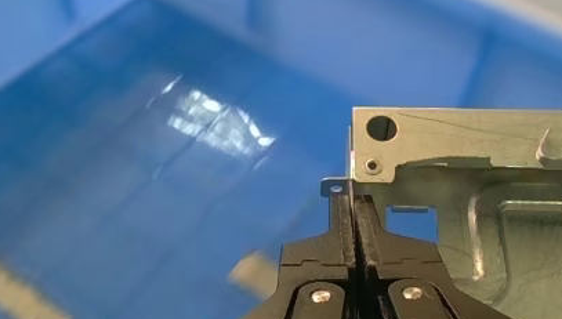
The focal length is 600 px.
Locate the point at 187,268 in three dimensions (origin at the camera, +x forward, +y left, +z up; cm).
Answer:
(24.1, 3.7, -4.4)

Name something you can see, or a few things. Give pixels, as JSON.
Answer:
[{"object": "blue tray", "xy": [188, 37]}]

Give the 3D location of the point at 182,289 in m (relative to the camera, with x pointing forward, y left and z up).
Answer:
(0.234, 0.038, -0.051)

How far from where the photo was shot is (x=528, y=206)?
16.7 centimetres

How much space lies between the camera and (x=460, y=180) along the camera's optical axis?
0.170m

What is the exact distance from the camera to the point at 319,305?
110 millimetres

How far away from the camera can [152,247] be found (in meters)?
0.247

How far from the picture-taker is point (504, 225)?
0.165 m

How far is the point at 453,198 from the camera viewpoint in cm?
16.9

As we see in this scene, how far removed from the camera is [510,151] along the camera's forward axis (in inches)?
6.46

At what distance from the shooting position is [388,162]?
0.535ft
